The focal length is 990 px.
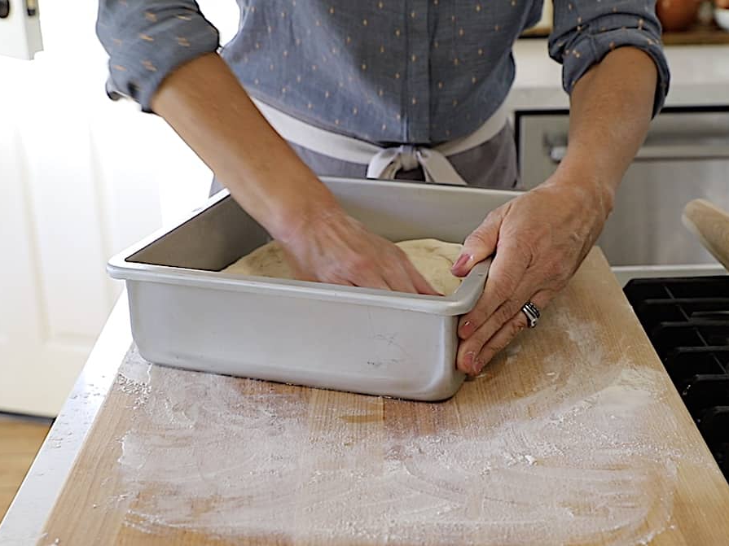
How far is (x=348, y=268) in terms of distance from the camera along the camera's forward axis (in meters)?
0.78

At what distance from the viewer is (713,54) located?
1753mm

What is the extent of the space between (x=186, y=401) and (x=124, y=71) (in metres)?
0.29

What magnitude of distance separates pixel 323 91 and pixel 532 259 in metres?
0.32

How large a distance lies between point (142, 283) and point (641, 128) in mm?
490

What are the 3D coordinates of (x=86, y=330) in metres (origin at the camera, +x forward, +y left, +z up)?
(2.16, 0.60, -0.12)

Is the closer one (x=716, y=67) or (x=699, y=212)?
(x=699, y=212)

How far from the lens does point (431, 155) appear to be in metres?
0.99

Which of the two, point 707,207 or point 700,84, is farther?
point 700,84

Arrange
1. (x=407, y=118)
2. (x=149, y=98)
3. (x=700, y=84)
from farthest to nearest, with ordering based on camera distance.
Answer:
(x=700, y=84)
(x=407, y=118)
(x=149, y=98)

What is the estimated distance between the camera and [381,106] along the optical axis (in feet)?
3.21

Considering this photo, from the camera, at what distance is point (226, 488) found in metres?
0.62

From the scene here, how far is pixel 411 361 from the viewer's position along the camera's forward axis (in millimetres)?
698

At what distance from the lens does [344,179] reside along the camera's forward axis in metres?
0.94

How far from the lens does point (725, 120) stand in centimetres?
156

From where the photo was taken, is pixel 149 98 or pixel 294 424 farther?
pixel 149 98

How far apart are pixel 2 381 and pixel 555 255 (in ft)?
5.82

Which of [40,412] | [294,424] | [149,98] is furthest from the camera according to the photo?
[40,412]

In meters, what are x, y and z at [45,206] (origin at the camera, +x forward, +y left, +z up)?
(2.06, 0.66, 0.14)

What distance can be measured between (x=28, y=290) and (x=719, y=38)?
58.7 inches

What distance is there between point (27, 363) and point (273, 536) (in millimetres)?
1795

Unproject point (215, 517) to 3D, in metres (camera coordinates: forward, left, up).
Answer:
(0.60, 0.09, -0.15)

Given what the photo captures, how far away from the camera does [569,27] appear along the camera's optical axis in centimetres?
101
